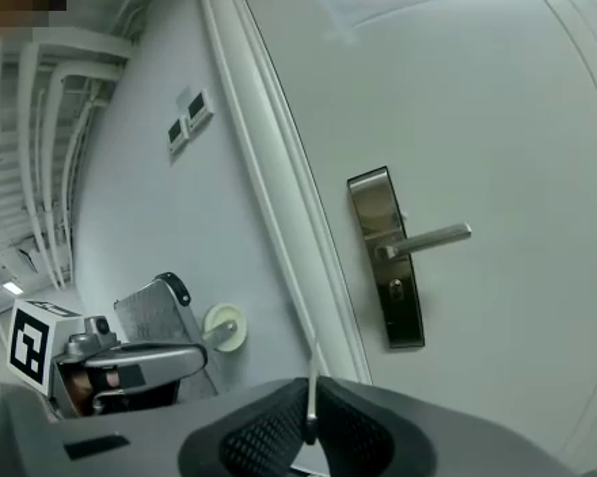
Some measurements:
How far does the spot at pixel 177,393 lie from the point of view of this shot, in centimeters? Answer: 16.1 centimeters
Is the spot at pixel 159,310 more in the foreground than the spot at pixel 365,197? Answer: no
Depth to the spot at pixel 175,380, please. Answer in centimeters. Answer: 14.0 centimeters
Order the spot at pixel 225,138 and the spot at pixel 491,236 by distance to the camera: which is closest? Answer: the spot at pixel 491,236
